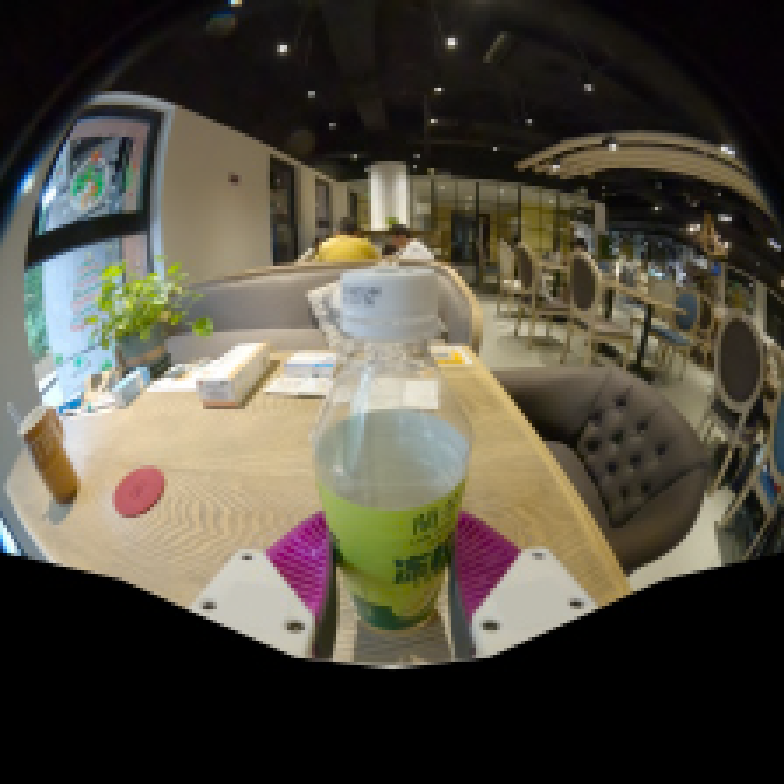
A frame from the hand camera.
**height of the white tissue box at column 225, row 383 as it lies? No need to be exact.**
52 mm

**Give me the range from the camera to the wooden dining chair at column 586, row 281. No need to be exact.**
1817 mm

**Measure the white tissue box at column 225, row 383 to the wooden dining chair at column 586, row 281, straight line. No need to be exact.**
2319 mm

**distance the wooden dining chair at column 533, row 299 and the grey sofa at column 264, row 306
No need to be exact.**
2275 mm

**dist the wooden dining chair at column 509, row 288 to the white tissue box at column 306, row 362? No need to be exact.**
3335 mm

